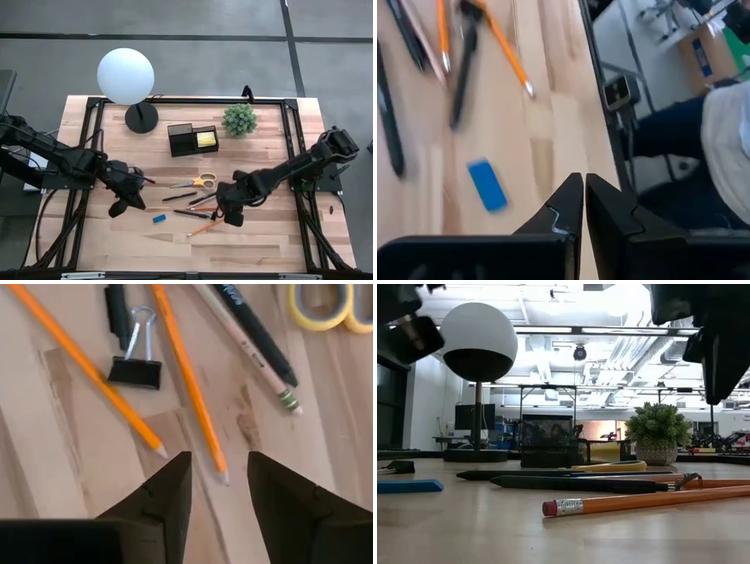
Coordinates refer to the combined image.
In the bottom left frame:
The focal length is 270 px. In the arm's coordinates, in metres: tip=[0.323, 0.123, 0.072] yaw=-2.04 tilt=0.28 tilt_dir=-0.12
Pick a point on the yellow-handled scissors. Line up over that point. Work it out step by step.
Yellow-handled scissors: pixel (342, 298)
Going straight down, the gripper lands at: (224, 431)
Gap right in the image ≈ 0.069 m
Gap up in the image ≈ 0.083 m
Image right, in the arm's axes = (cos(yaw), sin(yaw)) = (cos(-2.04), sin(-2.04)) = (-0.452, -0.892)
Image up, in the arm's axes = (-sin(yaw), cos(yaw)) = (0.892, -0.452)
Move = gap right × image right + gap up × image up = 0.069 × (-0.452, -0.892) + 0.083 × (0.892, -0.452) = (0.043, -0.099) m
Target = tip + move = (0.323, 0.123) + (0.043, -0.099) = (0.366, 0.024) m
Length of the move = √(0.043² + (-0.099)²) = 0.108 m
Lined up before moving (within 0.02 m)? 0.108 ≥ 0.02, so no
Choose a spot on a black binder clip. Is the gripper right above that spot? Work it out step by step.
Black binder clip: pixel (135, 370)
Going straight down, the gripper lands at: (224, 431)
Gap right in the image ≈ -0.059 m
Gap up in the image ≈ 0.041 m
Image right, in the arm's axes = (cos(yaw), sin(yaw)) = (cos(-2.04), sin(-2.04)) = (-0.452, -0.892)
Image up, in the arm's axes = (-sin(yaw), cos(yaw)) = (0.892, -0.452)
Move = gap right × image right + gap up × image up = -0.059 × (-0.452, -0.892) + 0.041 × (0.892, -0.452) = (0.063, 0.034) m
Target = tip + move = (0.323, 0.123) + (0.063, 0.034) = (0.386, 0.157) m
Length of the move = √(0.063² + 0.034²) = 0.072 m
Lined up (within 0.02 m)? 0.072 ≥ 0.02, so no
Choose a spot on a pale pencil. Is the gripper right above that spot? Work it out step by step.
Pale pencil: pixel (241, 341)
Going straight down, the gripper lands at: (224, 431)
Gap right in the image ≈ 0.010 m
Gap up in the image ≈ 0.059 m
Image right, in the arm's axes = (cos(yaw), sin(yaw)) = (cos(-2.04), sin(-2.04)) = (-0.452, -0.892)
Image up, in the arm's axes = (-sin(yaw), cos(yaw)) = (0.892, -0.452)
Move = gap right × image right + gap up × image up = 0.010 × (-0.452, -0.892) + 0.059 × (0.892, -0.452) = (0.048, -0.036) m
Target = tip + move = (0.323, 0.123) + (0.048, -0.036) = (0.371, 0.087) m
Length of the move = √(0.048² + (-0.036)²) = 0.060 m
Lined up (within 0.02 m)? 0.060 ≥ 0.02, so no
